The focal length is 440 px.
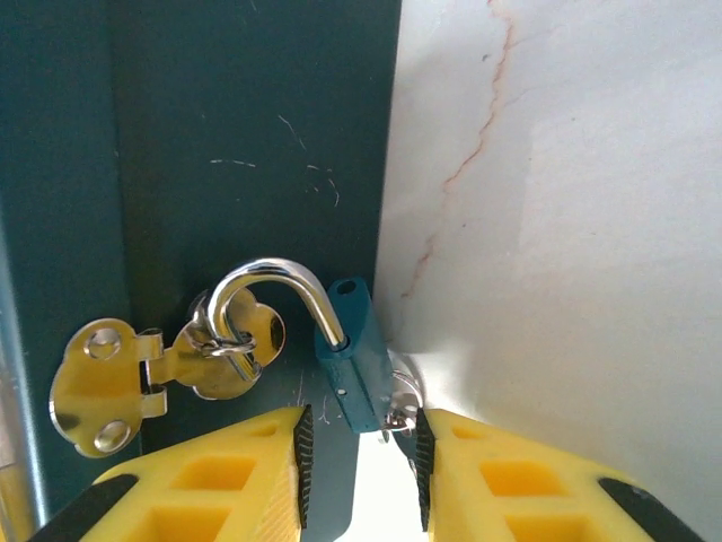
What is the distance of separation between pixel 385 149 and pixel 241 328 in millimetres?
53

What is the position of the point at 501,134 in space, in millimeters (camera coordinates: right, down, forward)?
(27, -26, 85)

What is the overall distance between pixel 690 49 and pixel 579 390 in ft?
0.189

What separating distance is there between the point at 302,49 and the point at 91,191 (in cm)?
4.6

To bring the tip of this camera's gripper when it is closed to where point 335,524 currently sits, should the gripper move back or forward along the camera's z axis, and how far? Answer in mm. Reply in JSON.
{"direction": "forward", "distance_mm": 36}

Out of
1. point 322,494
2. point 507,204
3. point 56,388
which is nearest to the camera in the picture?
point 56,388

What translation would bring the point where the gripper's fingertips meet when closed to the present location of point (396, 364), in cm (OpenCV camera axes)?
(0.8, -1.0, 1.9)

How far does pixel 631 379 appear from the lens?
7.5 cm

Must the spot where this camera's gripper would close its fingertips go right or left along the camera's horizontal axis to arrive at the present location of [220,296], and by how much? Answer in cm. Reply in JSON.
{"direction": "left", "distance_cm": 2.4}

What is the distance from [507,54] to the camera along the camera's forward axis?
8.1cm

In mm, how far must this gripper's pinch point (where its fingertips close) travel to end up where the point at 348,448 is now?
32

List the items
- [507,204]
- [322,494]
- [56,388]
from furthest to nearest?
[322,494] → [507,204] → [56,388]

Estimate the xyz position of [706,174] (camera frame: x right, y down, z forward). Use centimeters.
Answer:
(5.1, -1.4, 6.4)

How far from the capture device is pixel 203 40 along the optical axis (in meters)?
0.071

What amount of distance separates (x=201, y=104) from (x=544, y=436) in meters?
0.089

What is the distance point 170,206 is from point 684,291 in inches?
3.24

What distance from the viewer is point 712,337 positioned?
6.7 centimetres

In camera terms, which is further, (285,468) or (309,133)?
(309,133)

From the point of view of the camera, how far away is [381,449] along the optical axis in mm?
121

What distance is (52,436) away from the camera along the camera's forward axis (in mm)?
64

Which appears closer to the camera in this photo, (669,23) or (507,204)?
(669,23)

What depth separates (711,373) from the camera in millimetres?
67

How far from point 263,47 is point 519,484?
0.285ft

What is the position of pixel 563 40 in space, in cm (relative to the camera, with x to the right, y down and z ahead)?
(3.5, -3.9, 7.4)

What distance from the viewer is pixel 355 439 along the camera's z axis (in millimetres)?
123

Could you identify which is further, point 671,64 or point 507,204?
point 507,204

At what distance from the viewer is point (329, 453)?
0.117 meters
